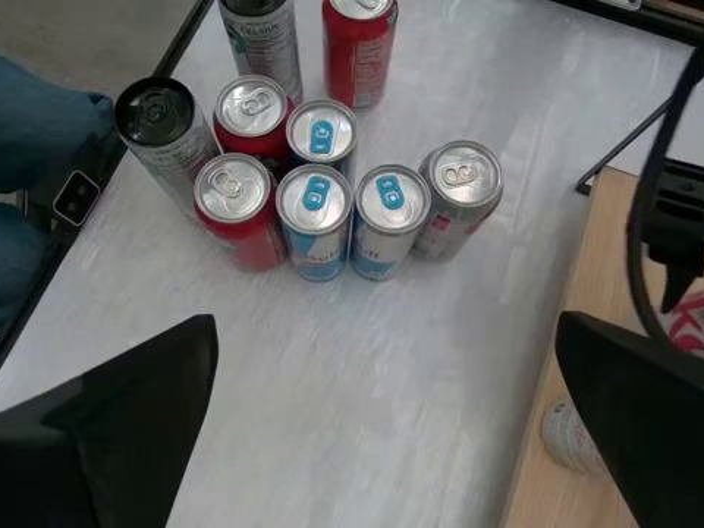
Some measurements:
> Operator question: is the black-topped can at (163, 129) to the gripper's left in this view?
yes
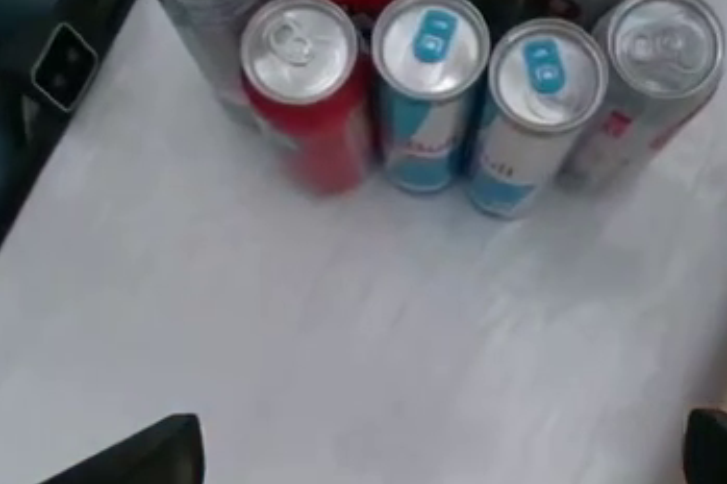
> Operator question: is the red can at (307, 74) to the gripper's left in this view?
yes
